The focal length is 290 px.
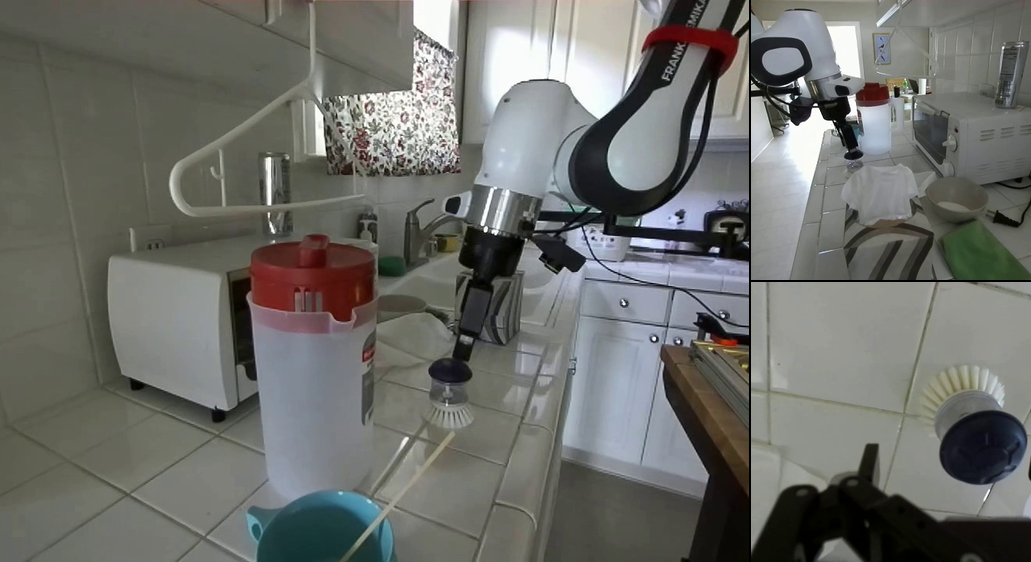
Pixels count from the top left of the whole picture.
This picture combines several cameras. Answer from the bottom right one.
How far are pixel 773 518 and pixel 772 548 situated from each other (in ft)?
0.046

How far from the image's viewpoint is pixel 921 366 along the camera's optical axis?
22.5 centimetres

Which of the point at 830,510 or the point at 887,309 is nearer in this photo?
the point at 830,510

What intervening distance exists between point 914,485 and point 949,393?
108 millimetres

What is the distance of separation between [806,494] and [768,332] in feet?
0.485

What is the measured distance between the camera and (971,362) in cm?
22.5

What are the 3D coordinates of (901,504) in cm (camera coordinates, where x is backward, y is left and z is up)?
(-9.4, -0.4, -2.7)

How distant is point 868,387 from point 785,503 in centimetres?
14.3

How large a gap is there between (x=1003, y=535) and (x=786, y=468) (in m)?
0.227

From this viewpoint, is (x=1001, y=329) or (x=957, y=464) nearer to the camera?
(x=957, y=464)

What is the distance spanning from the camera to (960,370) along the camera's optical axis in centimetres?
22.8

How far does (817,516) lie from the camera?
109mm

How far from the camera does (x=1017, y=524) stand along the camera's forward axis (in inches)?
3.65

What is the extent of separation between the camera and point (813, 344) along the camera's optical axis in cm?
21.4

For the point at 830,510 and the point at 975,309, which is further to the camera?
the point at 975,309

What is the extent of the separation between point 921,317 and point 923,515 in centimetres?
15.7

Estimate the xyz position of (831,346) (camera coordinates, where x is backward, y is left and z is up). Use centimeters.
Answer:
(-21.5, 4.4, 5.7)

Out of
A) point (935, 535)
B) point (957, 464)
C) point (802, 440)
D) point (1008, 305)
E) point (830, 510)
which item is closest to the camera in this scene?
point (935, 535)

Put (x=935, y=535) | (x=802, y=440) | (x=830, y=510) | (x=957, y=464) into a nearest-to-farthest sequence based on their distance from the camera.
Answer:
1. (x=935, y=535)
2. (x=830, y=510)
3. (x=957, y=464)
4. (x=802, y=440)

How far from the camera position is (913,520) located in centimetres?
8.7

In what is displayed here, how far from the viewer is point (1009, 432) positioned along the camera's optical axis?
17.4 cm

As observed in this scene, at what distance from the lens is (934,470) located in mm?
282

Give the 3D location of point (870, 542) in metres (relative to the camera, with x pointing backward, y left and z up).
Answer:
(-0.100, 0.007, -0.042)
